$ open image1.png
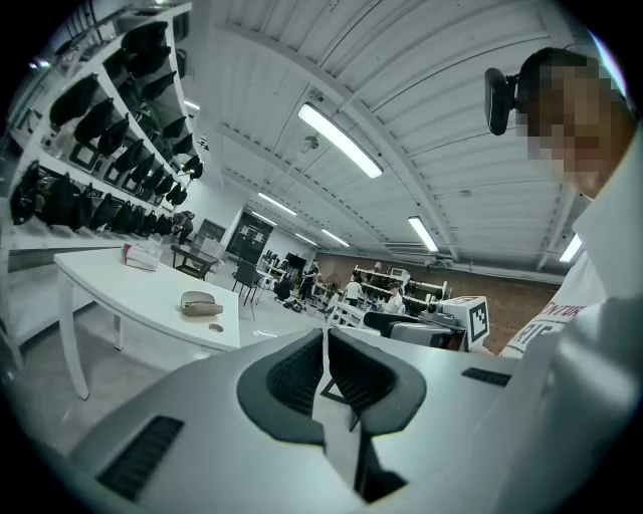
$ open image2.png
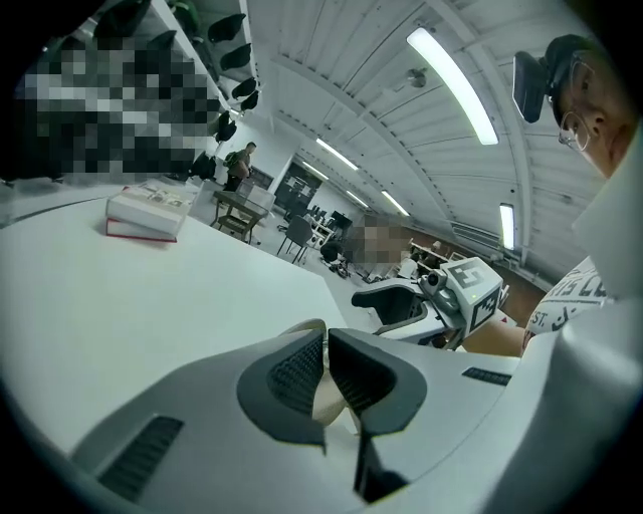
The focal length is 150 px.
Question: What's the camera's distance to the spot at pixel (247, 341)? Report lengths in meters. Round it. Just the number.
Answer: 0.2

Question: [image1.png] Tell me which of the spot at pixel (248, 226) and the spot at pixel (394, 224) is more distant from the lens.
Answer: spot at pixel (248, 226)

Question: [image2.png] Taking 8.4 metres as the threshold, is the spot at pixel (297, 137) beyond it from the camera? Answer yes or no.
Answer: No.

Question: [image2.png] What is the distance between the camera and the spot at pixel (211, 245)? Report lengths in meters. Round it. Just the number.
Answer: 0.4

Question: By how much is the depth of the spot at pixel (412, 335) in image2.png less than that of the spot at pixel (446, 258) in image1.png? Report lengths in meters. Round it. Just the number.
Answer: 3.0

